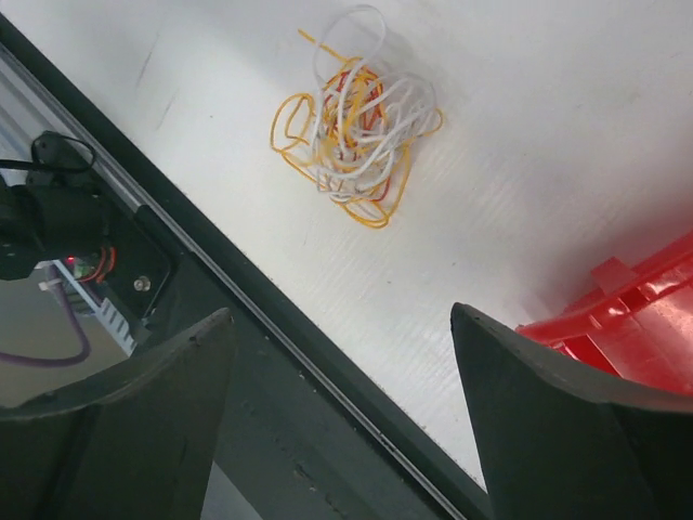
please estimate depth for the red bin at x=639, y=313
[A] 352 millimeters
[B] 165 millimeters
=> [B]
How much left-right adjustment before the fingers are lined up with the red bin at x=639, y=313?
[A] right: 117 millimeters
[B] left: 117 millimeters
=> [A]
